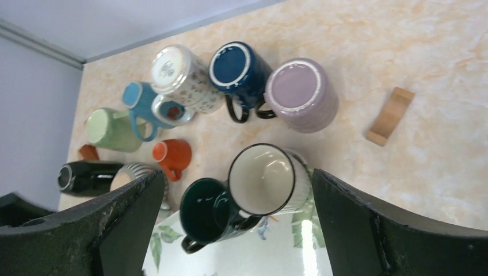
Query: Relative to the gripper in the camera image, which side does the green mug at <112, 136> leave unoccupied, left or right?
Result: right
Query: To set a sponge in the same half of the image as the green mug at <112, 136>, should the robot put it in the right or left half?
Result: left
